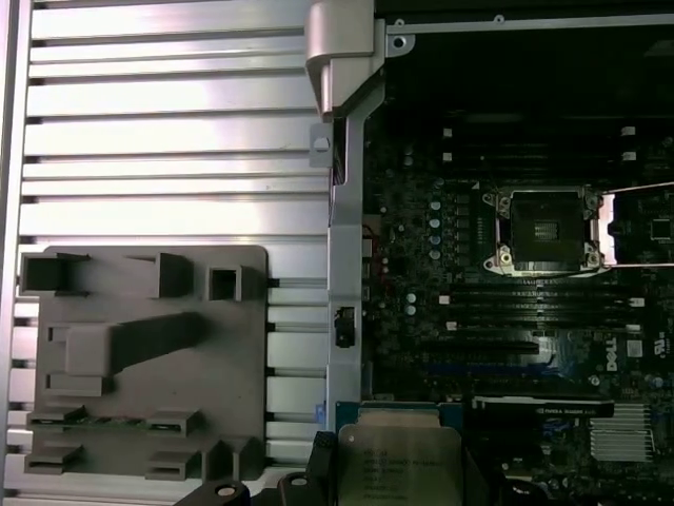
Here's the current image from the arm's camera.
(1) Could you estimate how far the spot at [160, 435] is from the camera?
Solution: 36.7 cm
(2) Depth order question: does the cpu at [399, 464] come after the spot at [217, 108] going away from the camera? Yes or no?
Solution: No
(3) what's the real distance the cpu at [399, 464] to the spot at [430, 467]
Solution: 1.0 cm
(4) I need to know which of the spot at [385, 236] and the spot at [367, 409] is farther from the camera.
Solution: The spot at [385, 236]
